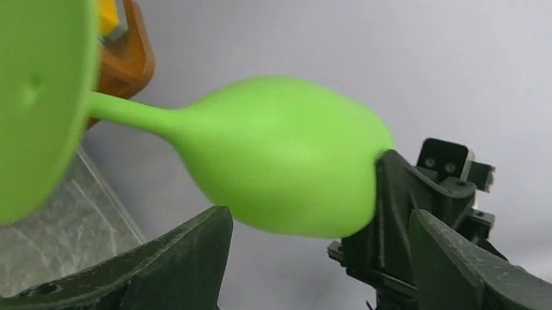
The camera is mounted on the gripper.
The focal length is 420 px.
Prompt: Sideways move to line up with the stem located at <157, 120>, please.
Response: 65 millimeters left

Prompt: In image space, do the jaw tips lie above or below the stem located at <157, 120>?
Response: below

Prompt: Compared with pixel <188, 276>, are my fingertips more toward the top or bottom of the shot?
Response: top

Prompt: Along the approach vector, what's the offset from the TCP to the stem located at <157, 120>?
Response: 27 millimeters

